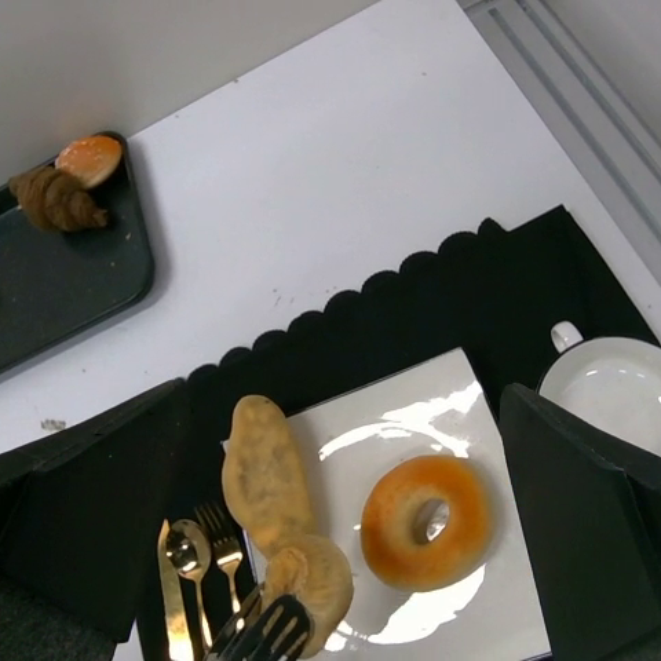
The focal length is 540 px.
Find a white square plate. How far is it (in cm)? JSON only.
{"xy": [428, 409], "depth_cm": 41.4}
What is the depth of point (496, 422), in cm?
39.7
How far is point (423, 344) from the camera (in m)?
0.444
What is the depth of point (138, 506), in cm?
11.7
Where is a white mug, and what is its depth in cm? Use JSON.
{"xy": [628, 386], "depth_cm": 37.3}
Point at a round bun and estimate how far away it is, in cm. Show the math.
Position in the image: (411, 563)
Endpoints: (427, 456), (427, 590)
Size in the image = 590 − 456 = 134 px
Physical size ≈ 8.6 cm
Depth = focal length × physical size ÷ size in the image = 540 × 8.6 ÷ 134 = 34.7 cm
